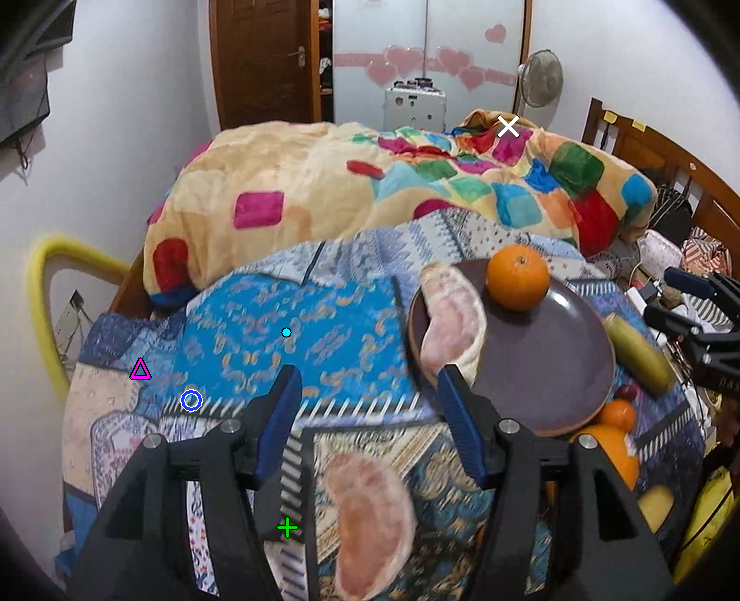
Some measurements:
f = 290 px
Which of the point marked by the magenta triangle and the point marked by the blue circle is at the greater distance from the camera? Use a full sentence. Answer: Out of the point marked by the magenta triangle and the point marked by the blue circle, the one further from the camera is the point marked by the magenta triangle.
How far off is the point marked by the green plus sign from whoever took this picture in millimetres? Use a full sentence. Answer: Along the camera's viewing axis, the point marked by the green plus sign is 127mm out.
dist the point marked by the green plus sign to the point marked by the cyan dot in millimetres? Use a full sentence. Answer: The distance of the point marked by the green plus sign from the point marked by the cyan dot is about 158mm.
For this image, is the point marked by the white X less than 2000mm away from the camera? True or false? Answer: True
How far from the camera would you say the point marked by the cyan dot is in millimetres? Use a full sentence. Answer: From the viewpoint of this photo, the point marked by the cyan dot is 237mm away.
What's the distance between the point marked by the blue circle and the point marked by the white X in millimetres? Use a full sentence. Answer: The point marked by the white X lies at a distance from the point marked by the blue circle of about 1037mm.
